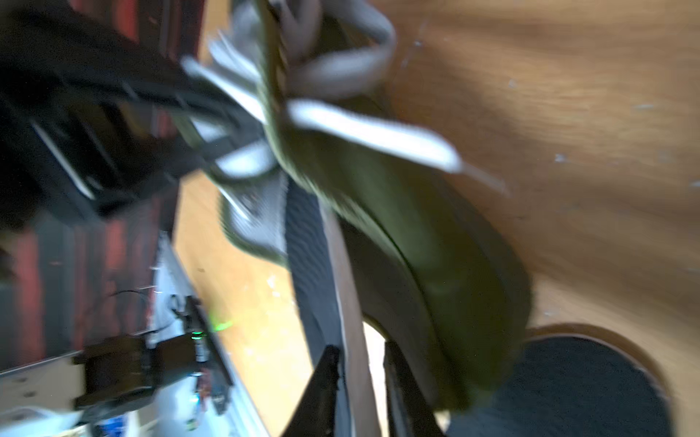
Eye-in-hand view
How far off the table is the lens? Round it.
Approximately 6 inches.
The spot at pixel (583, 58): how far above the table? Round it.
Approximately 0 inches.
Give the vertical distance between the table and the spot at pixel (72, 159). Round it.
Approximately 6 inches.
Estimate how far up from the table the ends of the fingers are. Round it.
Approximately 3 inches.
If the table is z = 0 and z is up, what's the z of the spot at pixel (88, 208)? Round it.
Approximately 6 inches.
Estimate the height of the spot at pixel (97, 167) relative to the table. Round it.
Approximately 6 inches.
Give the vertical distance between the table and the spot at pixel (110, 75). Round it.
Approximately 6 inches.
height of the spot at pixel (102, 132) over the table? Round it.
Approximately 6 inches.
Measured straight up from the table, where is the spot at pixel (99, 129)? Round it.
Approximately 6 inches.
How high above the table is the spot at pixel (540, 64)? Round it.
Approximately 0 inches.
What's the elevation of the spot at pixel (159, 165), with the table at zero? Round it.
Approximately 5 inches.
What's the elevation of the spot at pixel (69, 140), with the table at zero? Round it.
Approximately 6 inches.
